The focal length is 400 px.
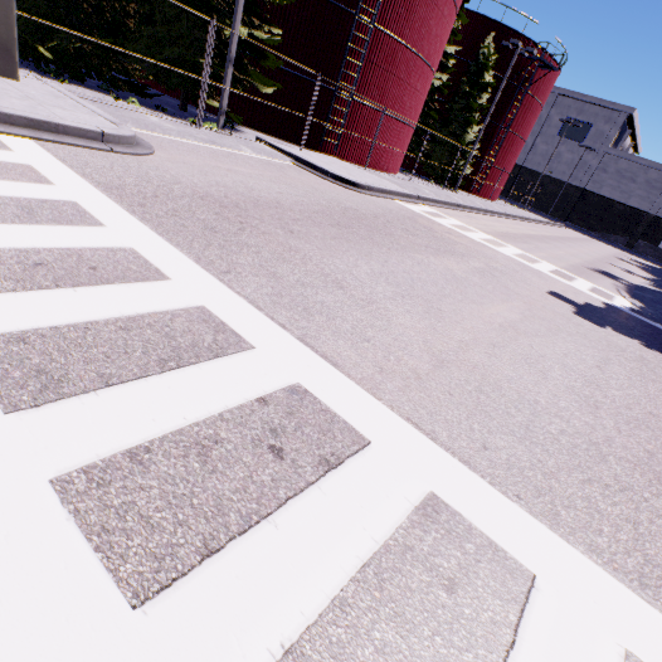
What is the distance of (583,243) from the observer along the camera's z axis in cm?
3481

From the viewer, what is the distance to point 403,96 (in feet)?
76.4

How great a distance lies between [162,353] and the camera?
331 centimetres

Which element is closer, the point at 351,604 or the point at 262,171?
the point at 351,604

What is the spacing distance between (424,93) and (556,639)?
94.7 feet

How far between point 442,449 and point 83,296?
11.1 feet

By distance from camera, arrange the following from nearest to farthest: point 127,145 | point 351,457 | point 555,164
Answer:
1. point 351,457
2. point 127,145
3. point 555,164

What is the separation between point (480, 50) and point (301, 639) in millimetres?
38535

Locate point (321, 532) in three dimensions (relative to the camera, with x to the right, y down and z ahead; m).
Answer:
(-0.05, 1.18, 2.29)

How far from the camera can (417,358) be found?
15.4ft

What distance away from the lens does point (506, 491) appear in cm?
310

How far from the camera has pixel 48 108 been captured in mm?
8585

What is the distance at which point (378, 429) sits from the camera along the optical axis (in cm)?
329

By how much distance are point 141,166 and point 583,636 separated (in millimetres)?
9257

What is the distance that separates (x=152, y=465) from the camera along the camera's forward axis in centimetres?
236

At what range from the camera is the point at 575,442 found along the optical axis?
13.6 feet

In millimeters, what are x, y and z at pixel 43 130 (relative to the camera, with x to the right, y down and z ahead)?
(-5135, -3568, 7705)

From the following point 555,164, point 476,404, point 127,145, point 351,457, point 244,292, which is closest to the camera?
point 351,457

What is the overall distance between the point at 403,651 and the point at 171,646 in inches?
41.9

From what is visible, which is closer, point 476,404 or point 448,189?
point 476,404

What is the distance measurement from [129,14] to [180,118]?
3.92m

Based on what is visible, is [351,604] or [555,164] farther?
[555,164]

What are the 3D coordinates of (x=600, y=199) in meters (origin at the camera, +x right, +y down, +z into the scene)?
(41.78, -20.15, 61.68)
